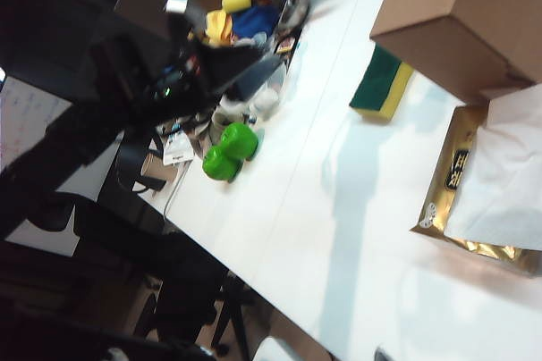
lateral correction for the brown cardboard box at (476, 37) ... right
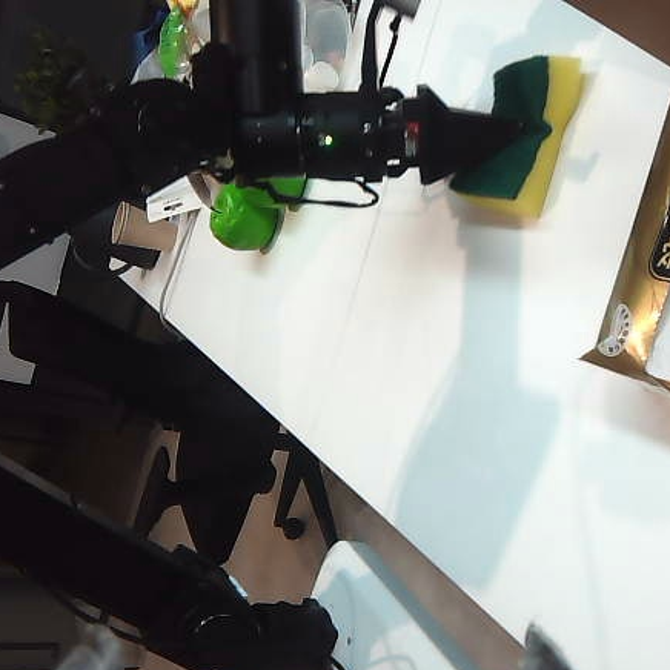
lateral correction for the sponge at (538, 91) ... right
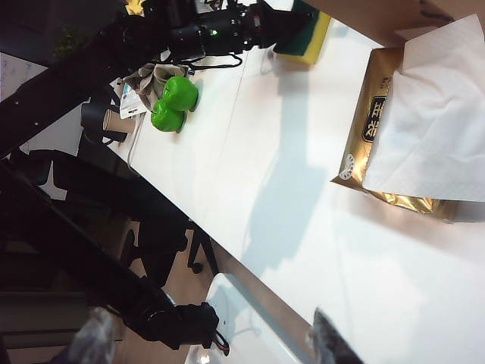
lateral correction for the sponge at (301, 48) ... right
